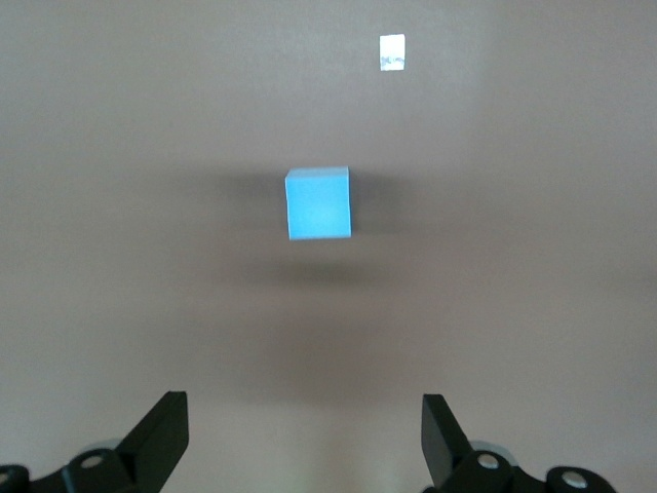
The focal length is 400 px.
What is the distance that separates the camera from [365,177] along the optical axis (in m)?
0.428

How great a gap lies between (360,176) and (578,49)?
0.794 feet

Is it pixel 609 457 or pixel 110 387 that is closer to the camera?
pixel 110 387

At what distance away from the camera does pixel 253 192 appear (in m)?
0.434

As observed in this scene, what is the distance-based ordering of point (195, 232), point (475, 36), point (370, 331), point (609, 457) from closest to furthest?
point (475, 36)
point (195, 232)
point (370, 331)
point (609, 457)

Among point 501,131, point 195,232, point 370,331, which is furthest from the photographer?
point 370,331

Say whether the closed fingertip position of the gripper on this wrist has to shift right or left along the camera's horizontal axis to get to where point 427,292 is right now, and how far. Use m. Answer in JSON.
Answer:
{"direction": "right", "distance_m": 0.125}

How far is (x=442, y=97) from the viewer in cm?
39.8

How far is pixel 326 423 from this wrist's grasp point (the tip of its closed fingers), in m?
0.421

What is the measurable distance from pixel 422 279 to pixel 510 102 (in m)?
0.211

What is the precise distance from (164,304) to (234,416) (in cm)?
18.6

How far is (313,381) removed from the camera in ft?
1.712

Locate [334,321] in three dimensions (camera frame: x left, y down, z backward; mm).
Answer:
(-3, 87, -490)

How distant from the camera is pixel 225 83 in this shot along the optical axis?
395mm

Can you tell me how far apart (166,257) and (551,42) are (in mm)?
461

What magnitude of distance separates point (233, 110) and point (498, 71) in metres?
0.267

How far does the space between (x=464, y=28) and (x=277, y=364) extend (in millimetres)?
430

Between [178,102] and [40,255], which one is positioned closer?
[178,102]

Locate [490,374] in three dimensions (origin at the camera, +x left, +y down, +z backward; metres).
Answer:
(-0.207, 0.161, -0.517)

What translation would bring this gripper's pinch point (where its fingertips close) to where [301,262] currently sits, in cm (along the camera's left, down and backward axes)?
(2.5, -4.9, -29.8)

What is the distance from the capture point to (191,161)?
422mm

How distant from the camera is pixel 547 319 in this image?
48.9cm

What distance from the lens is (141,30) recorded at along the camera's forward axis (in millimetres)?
378

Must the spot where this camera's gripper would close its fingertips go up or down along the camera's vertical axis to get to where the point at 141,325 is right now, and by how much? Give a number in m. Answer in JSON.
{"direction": "down", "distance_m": 0.030}

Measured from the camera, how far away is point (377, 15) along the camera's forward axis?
37.3cm

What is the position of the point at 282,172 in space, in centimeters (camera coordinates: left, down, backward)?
(5.2, -8.4, -42.6)

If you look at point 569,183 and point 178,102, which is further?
point 569,183
